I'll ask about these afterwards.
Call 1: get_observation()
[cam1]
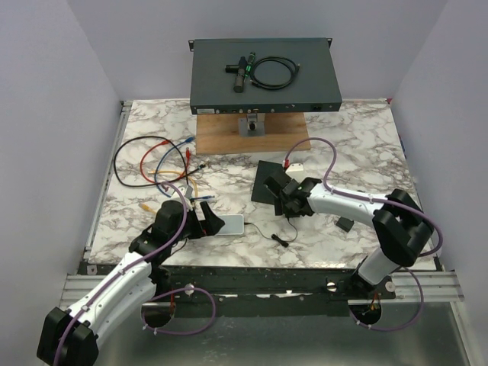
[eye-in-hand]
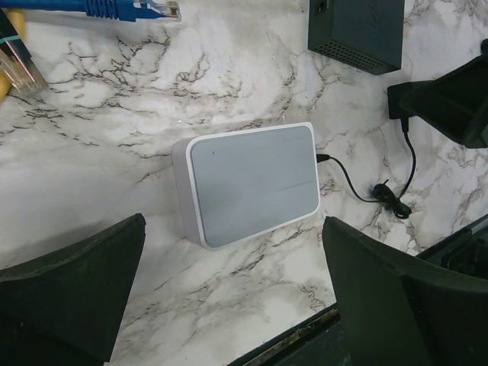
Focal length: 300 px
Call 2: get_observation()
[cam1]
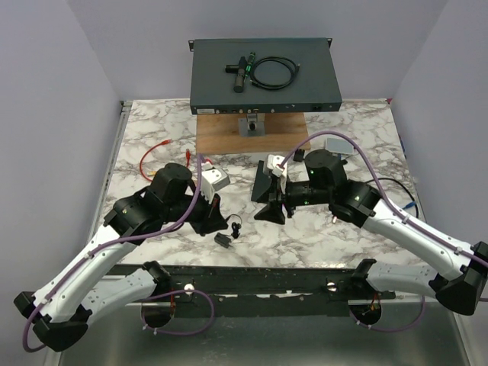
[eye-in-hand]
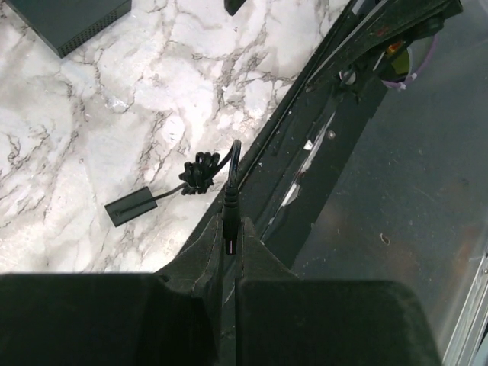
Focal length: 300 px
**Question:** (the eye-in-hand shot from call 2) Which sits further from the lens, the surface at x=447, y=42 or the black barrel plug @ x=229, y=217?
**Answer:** the surface at x=447, y=42

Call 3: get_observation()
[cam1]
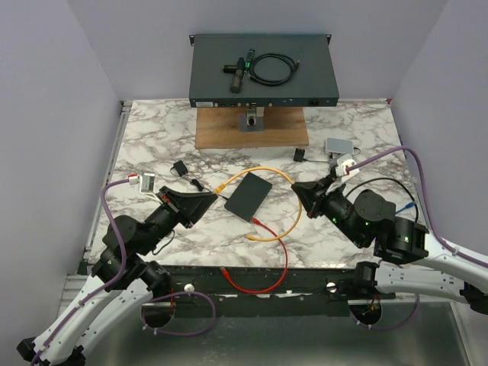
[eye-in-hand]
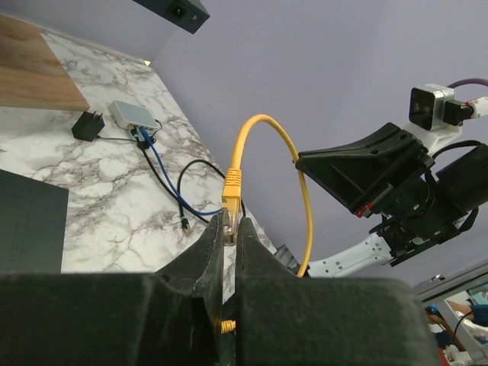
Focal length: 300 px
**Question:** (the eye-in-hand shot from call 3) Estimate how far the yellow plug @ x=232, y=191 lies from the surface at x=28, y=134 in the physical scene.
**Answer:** 47.6 cm

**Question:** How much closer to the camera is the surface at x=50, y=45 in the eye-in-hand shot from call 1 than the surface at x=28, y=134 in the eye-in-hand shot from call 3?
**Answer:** 32.6 cm

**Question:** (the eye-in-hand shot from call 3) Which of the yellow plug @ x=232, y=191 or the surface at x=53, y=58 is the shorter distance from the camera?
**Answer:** the yellow plug @ x=232, y=191

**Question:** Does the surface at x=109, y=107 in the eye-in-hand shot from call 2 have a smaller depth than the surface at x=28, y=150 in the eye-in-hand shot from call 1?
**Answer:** no

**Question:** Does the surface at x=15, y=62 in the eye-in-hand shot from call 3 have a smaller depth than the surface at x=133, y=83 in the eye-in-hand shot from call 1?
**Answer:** no

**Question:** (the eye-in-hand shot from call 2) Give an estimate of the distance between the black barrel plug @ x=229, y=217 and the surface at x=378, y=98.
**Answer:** 45.3 cm

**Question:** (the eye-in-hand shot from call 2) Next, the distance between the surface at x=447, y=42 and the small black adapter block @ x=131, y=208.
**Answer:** 62.7 cm

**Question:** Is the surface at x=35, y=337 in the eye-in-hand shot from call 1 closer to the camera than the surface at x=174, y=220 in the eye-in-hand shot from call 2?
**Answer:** yes

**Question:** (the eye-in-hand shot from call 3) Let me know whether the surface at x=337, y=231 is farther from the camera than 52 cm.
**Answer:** yes

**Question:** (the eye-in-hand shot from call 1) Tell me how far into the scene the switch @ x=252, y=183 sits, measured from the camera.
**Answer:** 19.2 cm

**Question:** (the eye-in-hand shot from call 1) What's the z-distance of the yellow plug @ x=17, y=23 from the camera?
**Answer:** 13.5 cm

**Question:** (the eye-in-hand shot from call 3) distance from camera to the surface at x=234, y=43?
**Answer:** 87.8 cm

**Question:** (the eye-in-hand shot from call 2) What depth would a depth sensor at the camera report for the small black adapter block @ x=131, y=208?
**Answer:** 31.8 cm

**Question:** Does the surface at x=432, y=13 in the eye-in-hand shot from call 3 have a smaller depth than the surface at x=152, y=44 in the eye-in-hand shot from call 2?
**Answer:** no

